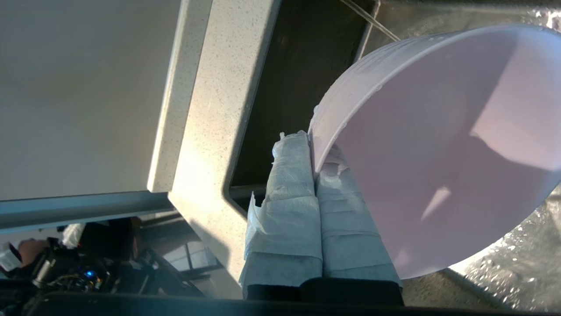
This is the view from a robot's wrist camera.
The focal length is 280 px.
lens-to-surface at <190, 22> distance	19.3 in
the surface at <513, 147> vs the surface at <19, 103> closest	the surface at <513, 147>
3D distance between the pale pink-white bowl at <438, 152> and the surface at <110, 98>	19.9 in
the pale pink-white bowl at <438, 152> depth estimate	7.4 in
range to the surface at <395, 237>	7.5 in
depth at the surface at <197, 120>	21.1 in
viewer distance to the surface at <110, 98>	19.0 in
